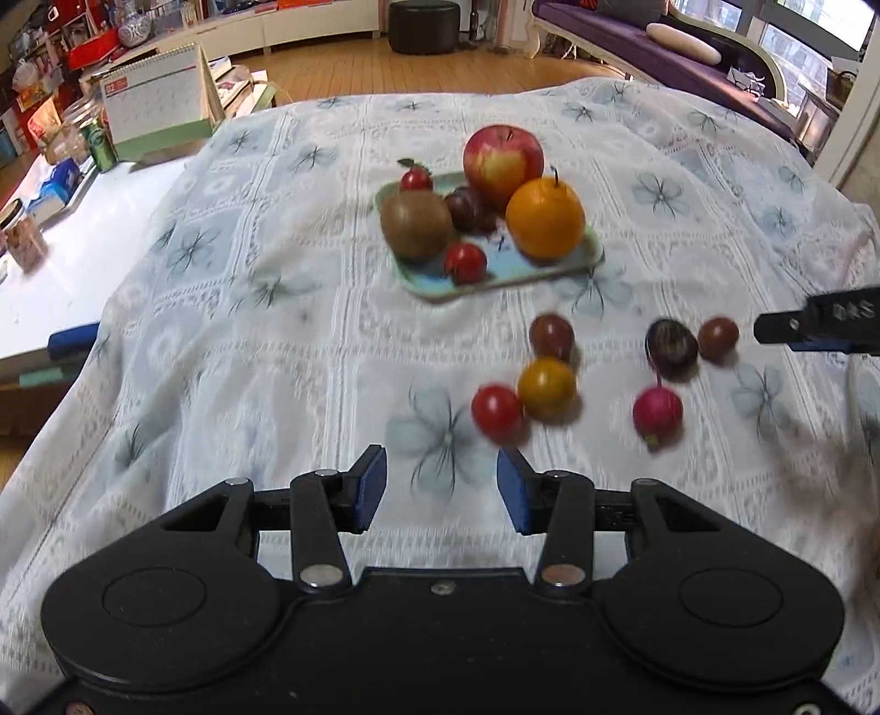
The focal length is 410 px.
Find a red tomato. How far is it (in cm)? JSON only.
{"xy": [497, 411], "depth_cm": 24.7}
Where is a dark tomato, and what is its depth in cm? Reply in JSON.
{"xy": [551, 336], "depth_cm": 27.4}
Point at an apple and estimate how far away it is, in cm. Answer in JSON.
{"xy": [502, 164], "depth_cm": 32.4}
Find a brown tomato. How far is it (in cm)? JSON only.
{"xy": [718, 337], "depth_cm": 27.2}
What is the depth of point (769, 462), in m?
0.241
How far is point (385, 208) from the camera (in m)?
0.317
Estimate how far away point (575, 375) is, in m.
0.284
